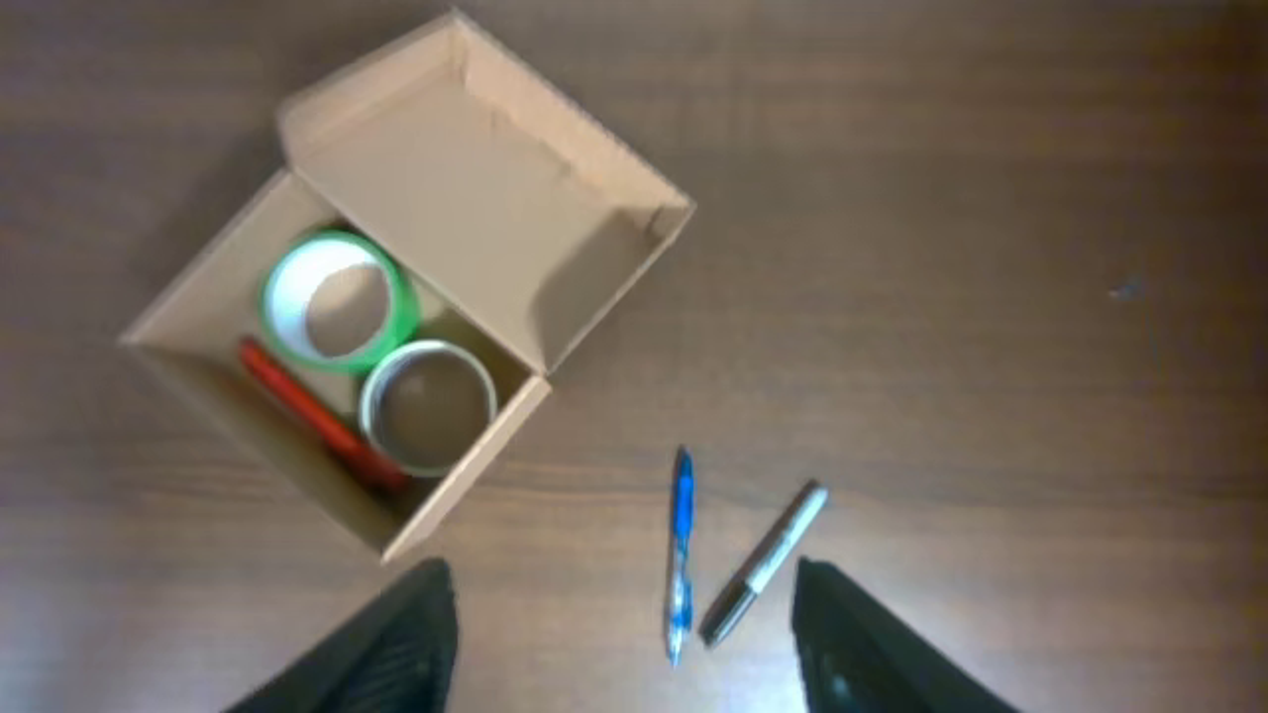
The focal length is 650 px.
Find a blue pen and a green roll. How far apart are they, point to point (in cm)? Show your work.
Blue pen: pixel (684, 474), depth ≈ 45.8 cm
Green roll: pixel (341, 313), depth ≈ 46.5 cm
Offset across the image ≈ 27.3 cm
Depth offset = 46.5 - 45.8 = 0.7 cm
Distance = √(offset across the image² + depth offset²) = √(27.3² + 0.7²) = 27.3 cm
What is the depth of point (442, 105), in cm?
42.9
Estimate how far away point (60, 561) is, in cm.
43.2
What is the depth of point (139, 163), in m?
0.470
